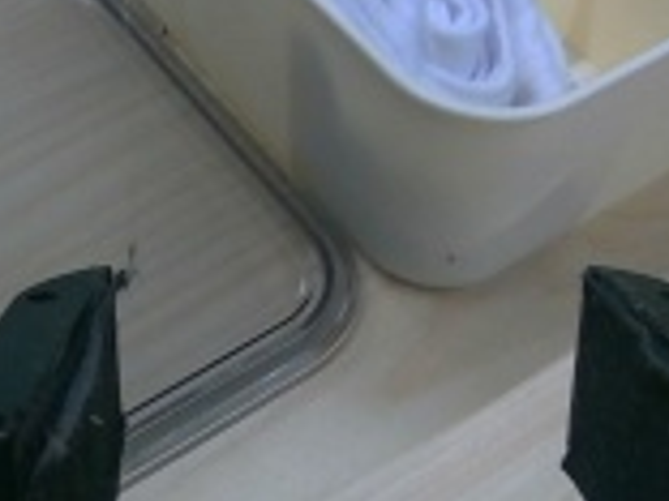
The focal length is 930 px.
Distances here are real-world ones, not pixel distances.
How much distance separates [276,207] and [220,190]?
0.058 feet

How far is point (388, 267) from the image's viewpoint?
0.841 feet

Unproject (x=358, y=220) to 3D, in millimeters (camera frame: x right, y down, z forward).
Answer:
(6, -8, 250)

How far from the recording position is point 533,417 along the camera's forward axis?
24.0cm

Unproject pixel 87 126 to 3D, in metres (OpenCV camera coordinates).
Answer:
(-0.077, -0.039, 0.287)

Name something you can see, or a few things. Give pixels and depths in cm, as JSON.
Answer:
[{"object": "box", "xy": [563, 164], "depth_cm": 22.4}]

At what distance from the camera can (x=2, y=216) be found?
0.264 meters

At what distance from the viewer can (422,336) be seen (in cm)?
25.2

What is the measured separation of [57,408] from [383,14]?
7.28 inches

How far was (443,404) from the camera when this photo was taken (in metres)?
0.241

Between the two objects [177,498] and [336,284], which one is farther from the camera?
[336,284]

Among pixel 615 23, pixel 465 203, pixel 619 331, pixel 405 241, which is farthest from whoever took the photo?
pixel 615 23

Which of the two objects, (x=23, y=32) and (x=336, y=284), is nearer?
(x=336, y=284)

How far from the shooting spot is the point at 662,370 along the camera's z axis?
3.31 inches

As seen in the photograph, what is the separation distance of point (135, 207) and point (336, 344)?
73 millimetres

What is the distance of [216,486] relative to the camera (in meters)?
0.223

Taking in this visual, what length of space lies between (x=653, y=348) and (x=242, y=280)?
0.587 feet

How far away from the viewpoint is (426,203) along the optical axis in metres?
0.223
